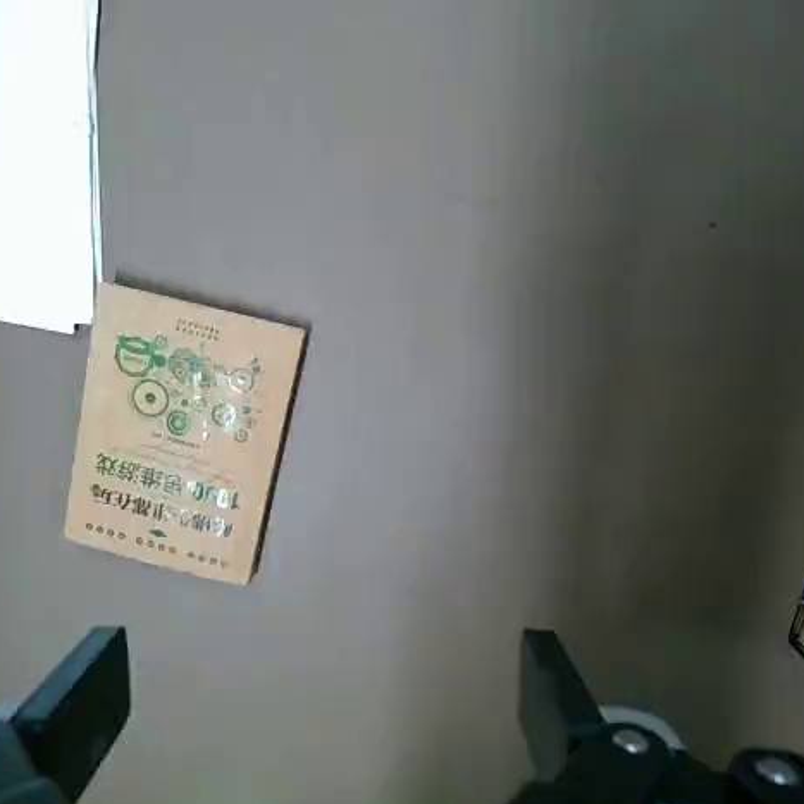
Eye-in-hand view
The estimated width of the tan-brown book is 17.3 centimeters.
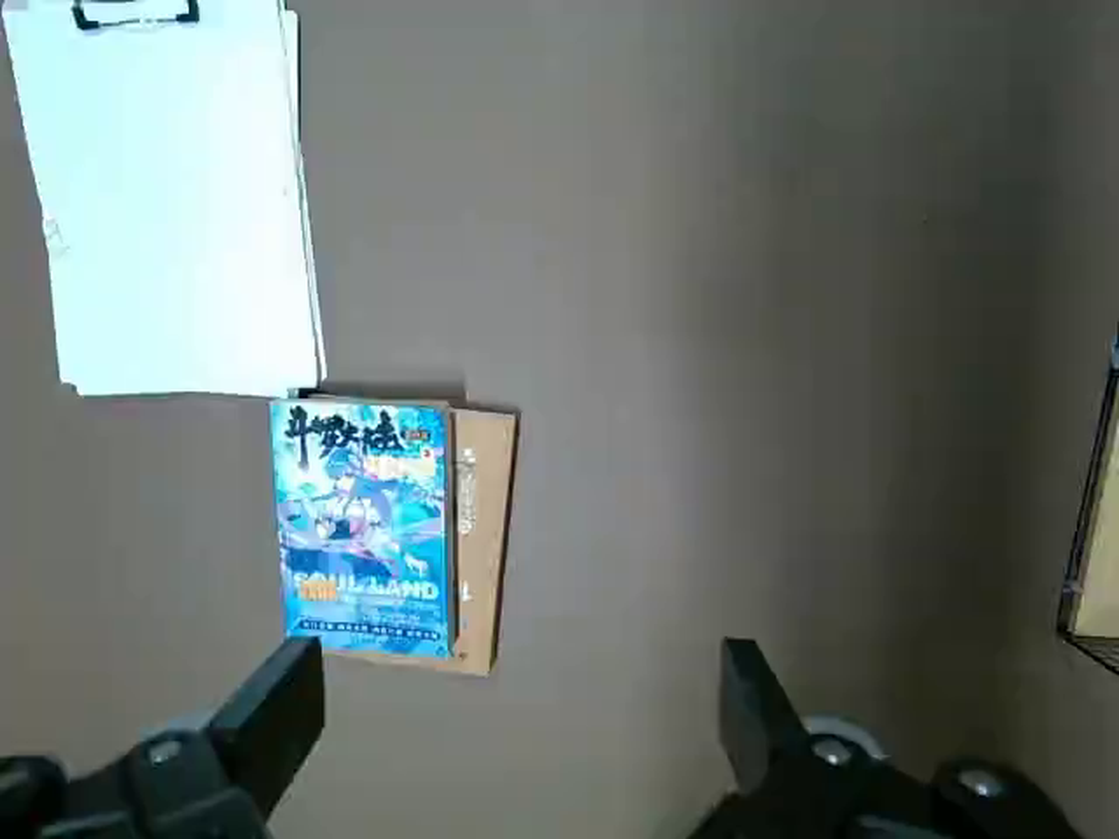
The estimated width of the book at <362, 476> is 14.7 centimeters.
